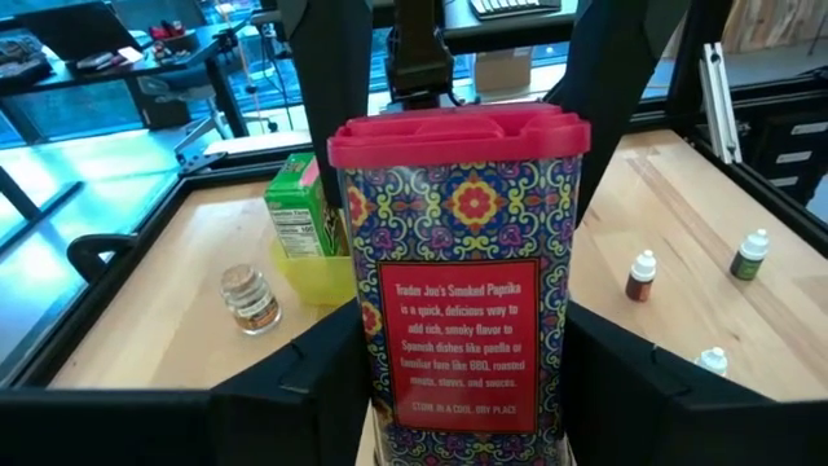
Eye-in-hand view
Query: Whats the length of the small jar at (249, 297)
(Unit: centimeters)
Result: It comes to about 6.6 cm.
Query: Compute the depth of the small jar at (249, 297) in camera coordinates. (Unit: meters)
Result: Somewhere near 0.367 m.
